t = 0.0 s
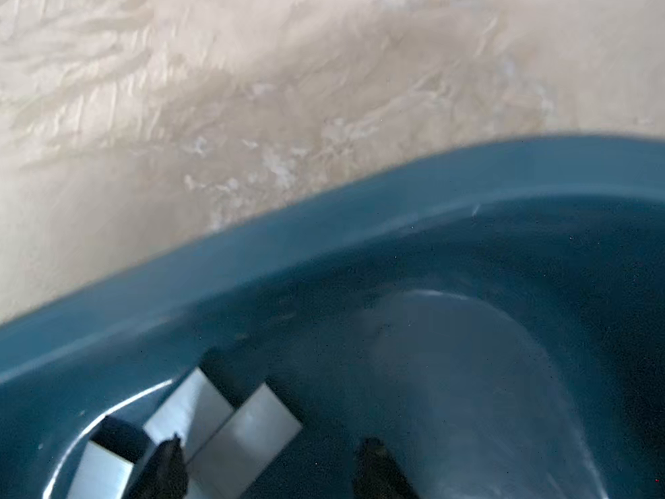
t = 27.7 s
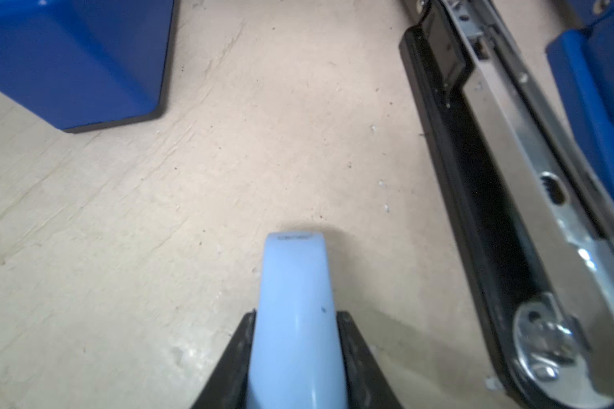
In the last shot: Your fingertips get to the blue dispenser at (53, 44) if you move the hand 3.6 inches left, 3.3 inches up and 2.1 inches forward.
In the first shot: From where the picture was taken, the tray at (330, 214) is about 1.8 inches away.
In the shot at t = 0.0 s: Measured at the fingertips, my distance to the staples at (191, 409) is 0.8 inches.
